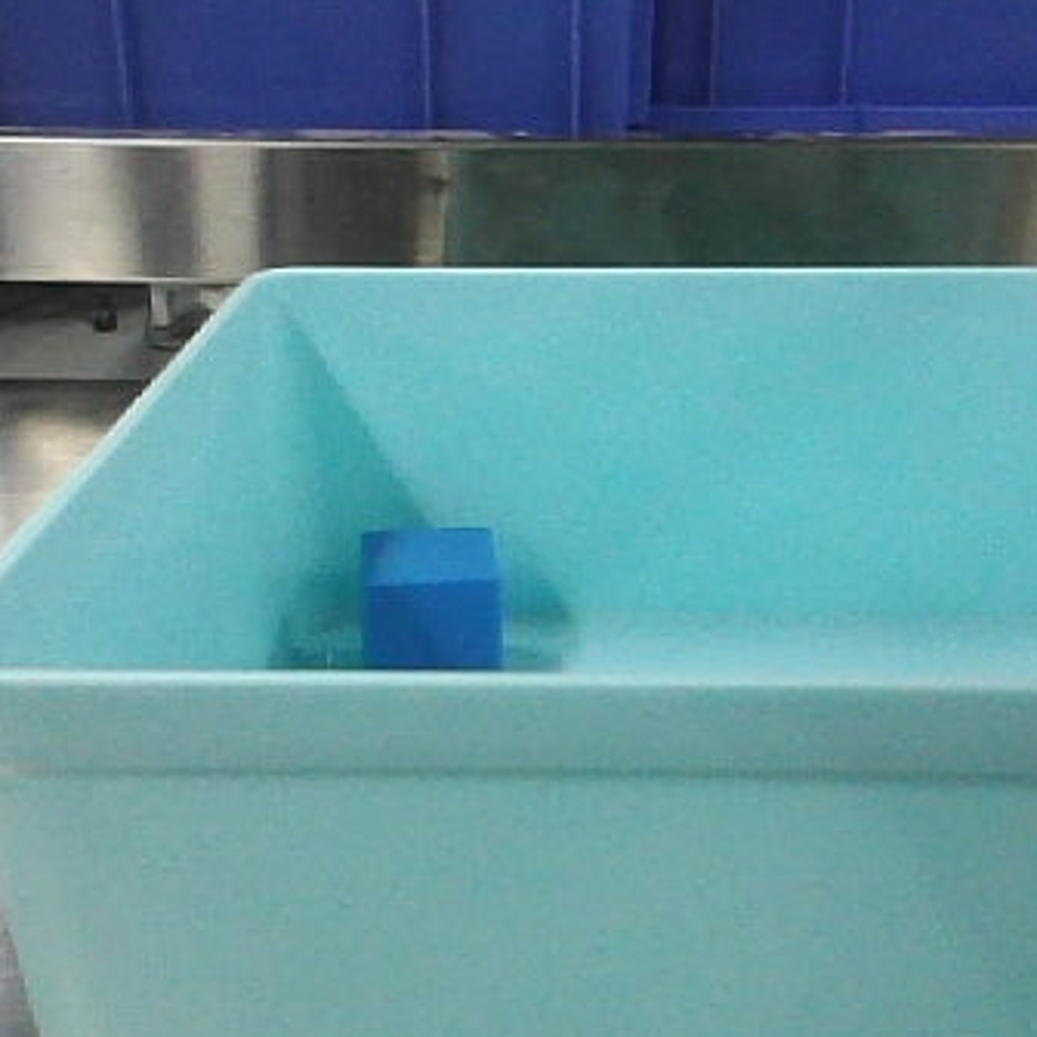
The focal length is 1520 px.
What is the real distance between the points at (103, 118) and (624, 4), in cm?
24.5
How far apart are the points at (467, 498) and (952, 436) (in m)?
0.13
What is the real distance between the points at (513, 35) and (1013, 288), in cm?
35.4
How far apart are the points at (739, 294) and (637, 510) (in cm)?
6.5
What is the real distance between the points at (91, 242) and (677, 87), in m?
0.32
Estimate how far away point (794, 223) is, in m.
0.62
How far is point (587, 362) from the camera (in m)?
0.41
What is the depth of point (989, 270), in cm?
40.2
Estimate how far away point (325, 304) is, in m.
0.41
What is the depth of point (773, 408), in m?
0.41
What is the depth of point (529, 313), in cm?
41.0
